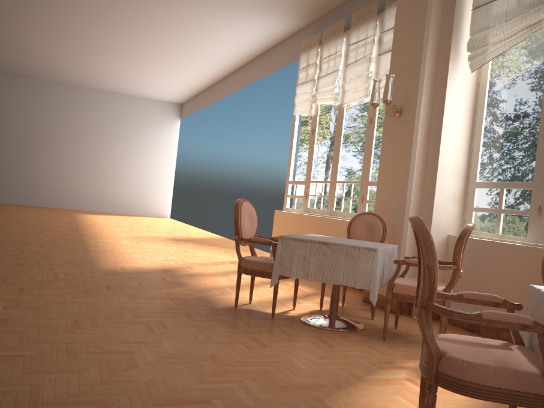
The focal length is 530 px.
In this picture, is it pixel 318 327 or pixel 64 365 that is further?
pixel 318 327

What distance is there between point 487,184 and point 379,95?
4.42 ft

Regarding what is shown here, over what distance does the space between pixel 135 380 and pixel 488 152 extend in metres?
3.67

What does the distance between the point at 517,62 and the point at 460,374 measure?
3547mm

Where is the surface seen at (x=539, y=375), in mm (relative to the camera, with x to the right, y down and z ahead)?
(929, 595, 1835)

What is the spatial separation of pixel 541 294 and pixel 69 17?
10131mm

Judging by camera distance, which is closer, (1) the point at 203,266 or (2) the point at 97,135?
(1) the point at 203,266

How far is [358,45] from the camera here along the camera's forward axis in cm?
708

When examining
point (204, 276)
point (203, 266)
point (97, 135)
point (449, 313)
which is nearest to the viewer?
point (449, 313)

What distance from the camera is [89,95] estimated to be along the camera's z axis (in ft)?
57.3

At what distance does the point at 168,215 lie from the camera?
1857cm

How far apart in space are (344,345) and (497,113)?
2573 millimetres

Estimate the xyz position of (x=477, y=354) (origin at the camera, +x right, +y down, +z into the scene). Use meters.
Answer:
(0.78, 0.57, 2.00)

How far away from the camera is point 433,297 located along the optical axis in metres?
1.98

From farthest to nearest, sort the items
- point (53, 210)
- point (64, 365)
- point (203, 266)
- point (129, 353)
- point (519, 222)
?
point (53, 210) → point (203, 266) → point (519, 222) → point (129, 353) → point (64, 365)

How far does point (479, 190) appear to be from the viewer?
4.84 meters

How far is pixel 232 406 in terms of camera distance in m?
2.36

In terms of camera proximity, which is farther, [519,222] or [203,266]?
[203,266]

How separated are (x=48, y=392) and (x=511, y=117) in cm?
409

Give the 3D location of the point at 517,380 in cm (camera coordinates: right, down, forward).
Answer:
(86, 61, 184)

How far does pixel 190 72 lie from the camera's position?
13651 millimetres

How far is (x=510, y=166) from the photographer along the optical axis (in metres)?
4.53

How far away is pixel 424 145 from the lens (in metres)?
5.01
